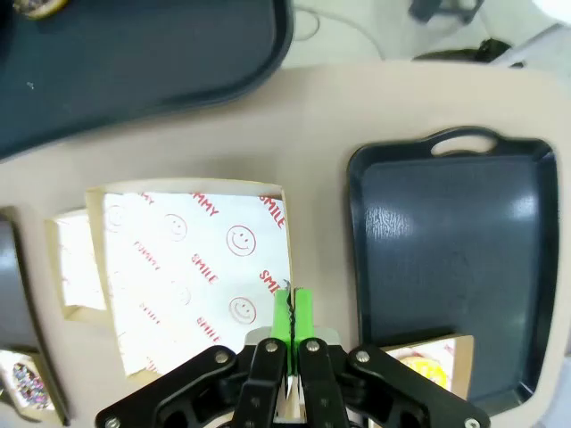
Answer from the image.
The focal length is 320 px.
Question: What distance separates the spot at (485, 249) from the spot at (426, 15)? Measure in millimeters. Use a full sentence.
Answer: The 3D distance between the spot at (485, 249) and the spot at (426, 15) comes to 1204 millimeters.

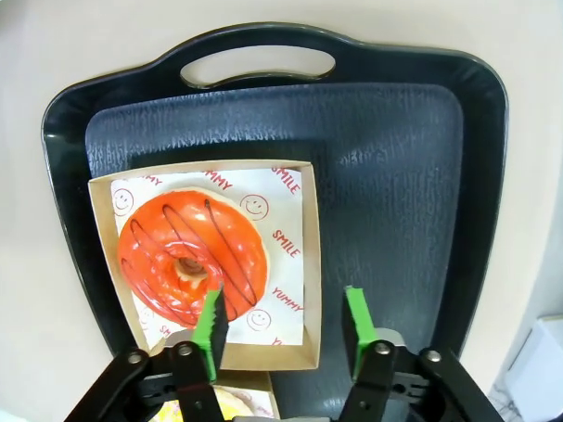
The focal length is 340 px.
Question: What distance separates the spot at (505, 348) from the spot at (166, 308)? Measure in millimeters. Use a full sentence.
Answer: The 3D distance between the spot at (505, 348) and the spot at (166, 308) comes to 303 millimeters.

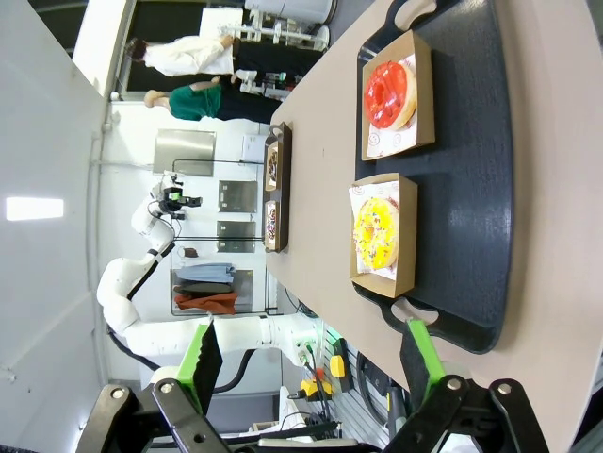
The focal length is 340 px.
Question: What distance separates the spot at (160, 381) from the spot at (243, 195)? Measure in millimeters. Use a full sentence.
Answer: The 3D distance between the spot at (160, 381) and the spot at (243, 195) comes to 4410 millimeters.

